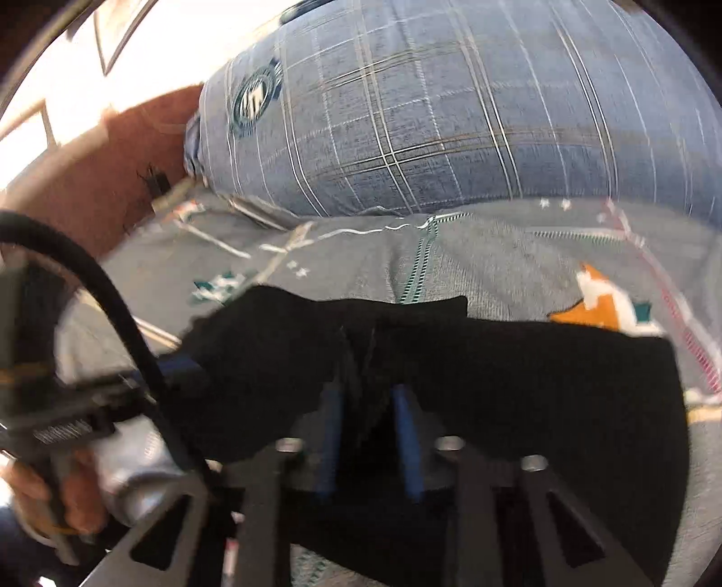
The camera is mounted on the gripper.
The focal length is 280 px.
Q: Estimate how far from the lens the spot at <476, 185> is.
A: Its depth is about 333mm.
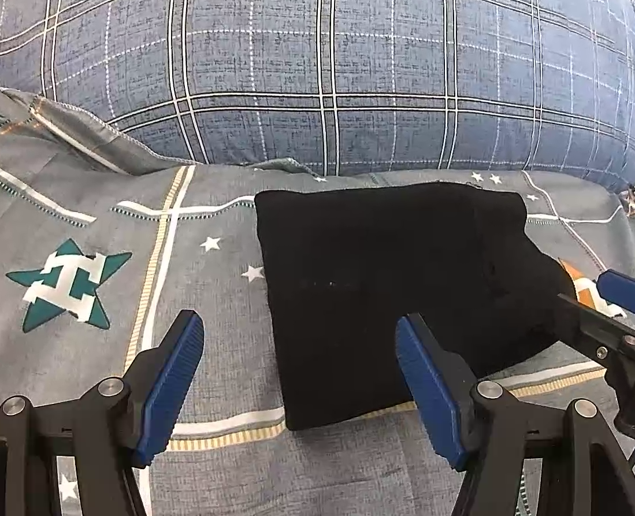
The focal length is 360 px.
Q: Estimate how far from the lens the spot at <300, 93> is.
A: Its depth is about 346mm.
